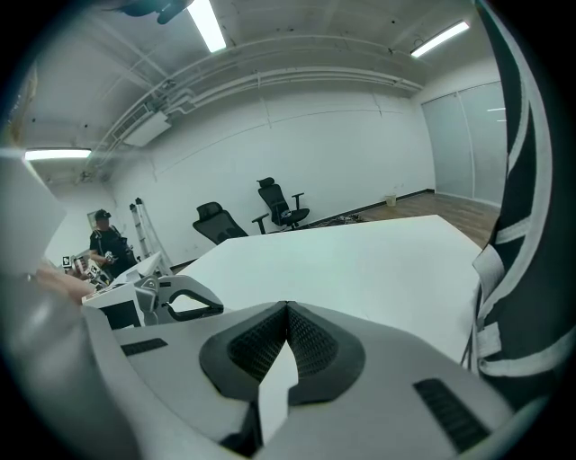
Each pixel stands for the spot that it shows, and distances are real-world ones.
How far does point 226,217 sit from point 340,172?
2230mm

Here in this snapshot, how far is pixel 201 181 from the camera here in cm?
221.5

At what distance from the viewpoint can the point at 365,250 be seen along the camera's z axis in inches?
11.30

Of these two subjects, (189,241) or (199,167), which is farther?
(189,241)

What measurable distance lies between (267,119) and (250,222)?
1951 millimetres

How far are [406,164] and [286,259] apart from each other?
3.976 m

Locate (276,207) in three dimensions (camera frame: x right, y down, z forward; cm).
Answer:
(-17.9, -39.3, 200.8)

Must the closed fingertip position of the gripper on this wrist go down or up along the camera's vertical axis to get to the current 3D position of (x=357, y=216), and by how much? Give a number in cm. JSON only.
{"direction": "up", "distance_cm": 35.7}

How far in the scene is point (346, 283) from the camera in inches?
8.62

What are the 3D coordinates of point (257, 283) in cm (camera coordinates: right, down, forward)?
(-7.0, 11.2, 29.5)

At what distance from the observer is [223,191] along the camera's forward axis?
233.6 centimetres

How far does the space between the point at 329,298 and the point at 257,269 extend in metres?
0.210

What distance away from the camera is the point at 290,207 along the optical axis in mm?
2588

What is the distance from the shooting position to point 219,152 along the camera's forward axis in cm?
209.2

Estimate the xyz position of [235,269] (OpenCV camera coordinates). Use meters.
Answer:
(-0.159, 0.107, 0.383)

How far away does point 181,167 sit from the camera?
2.072 m

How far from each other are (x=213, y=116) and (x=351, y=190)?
3.052m

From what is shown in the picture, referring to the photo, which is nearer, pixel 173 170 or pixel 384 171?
pixel 173 170

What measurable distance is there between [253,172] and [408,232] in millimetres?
2481

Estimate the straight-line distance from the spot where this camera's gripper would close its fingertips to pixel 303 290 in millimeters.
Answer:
143

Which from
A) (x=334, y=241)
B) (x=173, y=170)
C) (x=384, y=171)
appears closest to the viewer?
(x=334, y=241)

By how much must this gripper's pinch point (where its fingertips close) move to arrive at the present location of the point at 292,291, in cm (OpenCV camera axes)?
(1.3, 5.5, 13.7)

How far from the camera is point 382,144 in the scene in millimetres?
2303

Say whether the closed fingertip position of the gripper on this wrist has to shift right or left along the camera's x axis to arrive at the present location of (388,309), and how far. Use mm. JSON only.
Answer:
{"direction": "right", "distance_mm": 141}

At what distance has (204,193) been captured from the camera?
2.299m

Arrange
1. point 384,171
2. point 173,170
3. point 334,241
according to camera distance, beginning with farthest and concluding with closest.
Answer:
1. point 384,171
2. point 173,170
3. point 334,241
